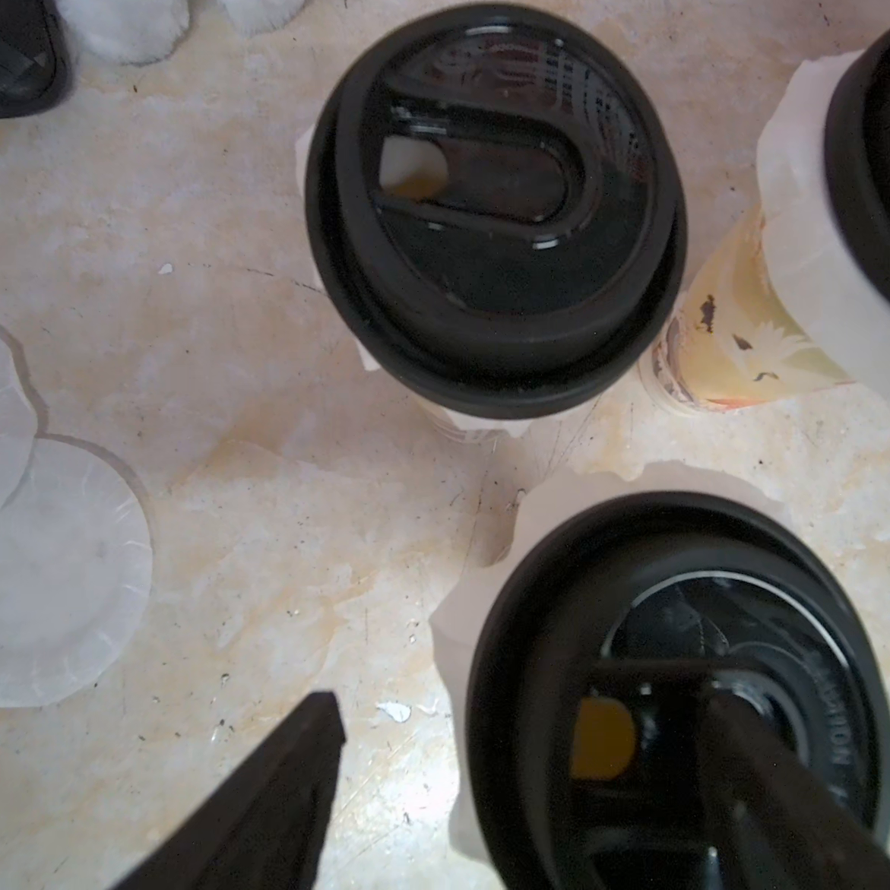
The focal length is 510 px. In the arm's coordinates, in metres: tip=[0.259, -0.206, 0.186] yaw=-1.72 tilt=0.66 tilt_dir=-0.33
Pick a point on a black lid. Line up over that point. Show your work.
Black lid: at (504, 286)
Spot straight below the gripper: (515, 718)
Gap right in the image: about -0.002 m
Gap up in the image: about 0.076 m
Image right, in the arm's axes = (cos(yaw), sin(yaw)) = (cos(-1.72), sin(-1.72)) = (-0.149, -0.989)
Image up, in the arm's axes = (-sin(yaw), cos(yaw)) = (0.989, -0.149)
Move = gap right * image right + gap up * image up = -0.002 * (-0.149, -0.989) + 0.076 * (0.989, -0.149) = (0.075, -0.009) m
New position = tip + move = (0.259, -0.206) + (0.075, -0.009) = (0.334, -0.215) m
Length of the move = sqrt(0.075^2 + (-0.009)^2) = 0.076 m
Lined up before moving (within 0.02 m)? 0.076 >= 0.02, so no
